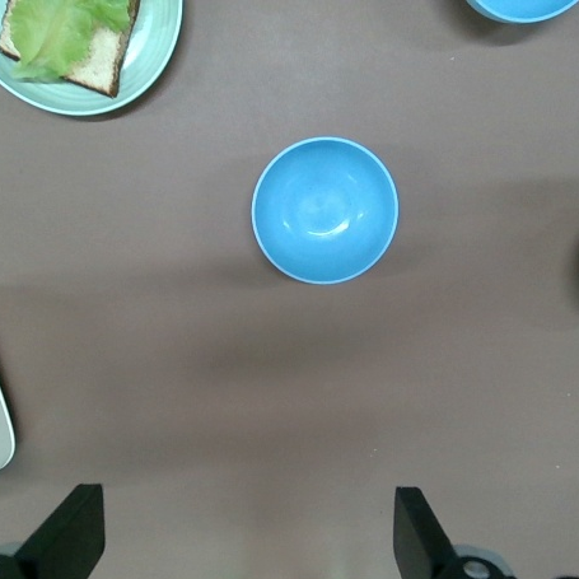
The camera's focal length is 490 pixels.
What forward distance along the tool axis separates the fingertips from the green plate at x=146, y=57? Tell me briefly.
Answer: Looks like 0.306 m.
Can you see if the green plate is left of the fingertips?
Answer: Yep
